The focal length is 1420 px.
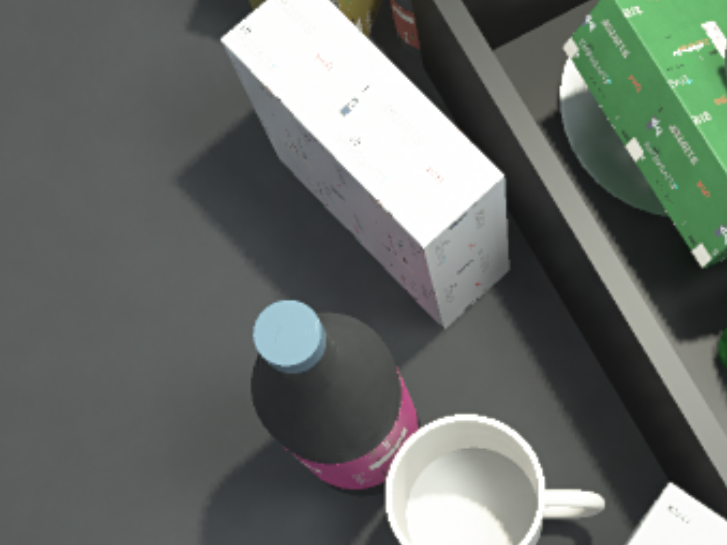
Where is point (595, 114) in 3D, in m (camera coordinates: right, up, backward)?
(0.157, 0.108, -0.960)

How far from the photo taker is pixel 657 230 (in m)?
0.943

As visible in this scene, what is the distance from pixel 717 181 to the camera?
0.790 meters

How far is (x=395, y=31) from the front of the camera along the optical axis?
1.006m

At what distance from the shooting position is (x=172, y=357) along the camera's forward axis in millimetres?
961

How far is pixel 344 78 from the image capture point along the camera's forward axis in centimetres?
79.2

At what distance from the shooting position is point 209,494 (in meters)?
0.933

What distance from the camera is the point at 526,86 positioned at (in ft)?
3.220

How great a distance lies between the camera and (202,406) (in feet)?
3.115

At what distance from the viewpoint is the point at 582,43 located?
0.849 m
